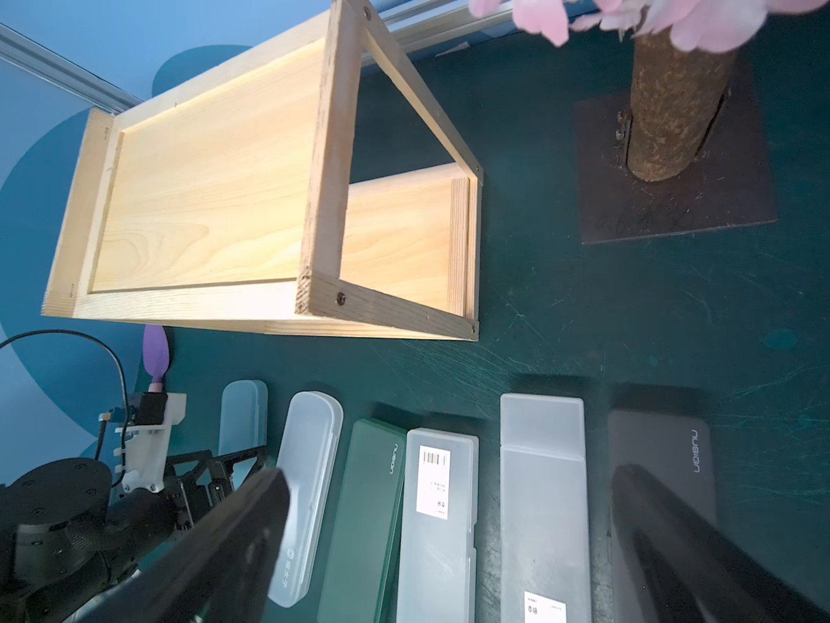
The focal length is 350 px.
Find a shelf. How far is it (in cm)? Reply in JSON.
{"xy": [203, 189], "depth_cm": 24.8}
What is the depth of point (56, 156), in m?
0.56
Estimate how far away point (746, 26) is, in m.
0.10
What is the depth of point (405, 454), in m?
0.36
